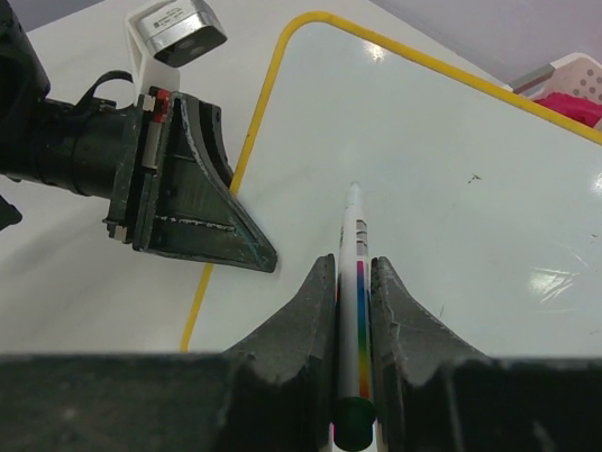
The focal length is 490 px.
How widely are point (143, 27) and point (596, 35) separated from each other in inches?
20.09

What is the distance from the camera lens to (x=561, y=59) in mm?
535

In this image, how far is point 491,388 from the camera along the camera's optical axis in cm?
3.2

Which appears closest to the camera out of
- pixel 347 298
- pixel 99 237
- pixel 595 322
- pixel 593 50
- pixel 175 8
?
pixel 347 298

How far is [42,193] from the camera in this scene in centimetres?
48.0

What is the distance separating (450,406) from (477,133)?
0.785 ft

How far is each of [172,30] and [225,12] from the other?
1.314 feet

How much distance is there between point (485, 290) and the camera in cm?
27.1

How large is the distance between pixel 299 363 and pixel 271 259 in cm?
24.5

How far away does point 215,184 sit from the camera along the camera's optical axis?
30.6 cm

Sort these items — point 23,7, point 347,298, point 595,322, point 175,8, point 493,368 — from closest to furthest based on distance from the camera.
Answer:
point 493,368 < point 347,298 < point 595,322 < point 175,8 < point 23,7

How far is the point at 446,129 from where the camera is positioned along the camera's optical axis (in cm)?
26.0

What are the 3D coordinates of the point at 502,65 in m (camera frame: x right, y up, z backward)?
(0.277, 0.220, -0.631)

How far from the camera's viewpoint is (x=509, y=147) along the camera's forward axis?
248 mm

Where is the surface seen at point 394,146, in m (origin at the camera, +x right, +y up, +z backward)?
(0.054, 0.046, -0.275)

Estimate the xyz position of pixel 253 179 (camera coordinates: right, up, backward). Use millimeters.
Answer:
(-30, 30, -318)

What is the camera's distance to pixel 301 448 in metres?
0.06

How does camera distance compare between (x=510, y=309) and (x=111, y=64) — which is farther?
(x=111, y=64)

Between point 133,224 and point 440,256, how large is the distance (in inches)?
7.20

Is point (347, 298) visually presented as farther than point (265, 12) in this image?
No

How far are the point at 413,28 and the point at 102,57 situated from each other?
0.41 meters

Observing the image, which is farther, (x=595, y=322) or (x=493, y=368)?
(x=595, y=322)

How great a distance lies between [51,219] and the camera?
467 millimetres
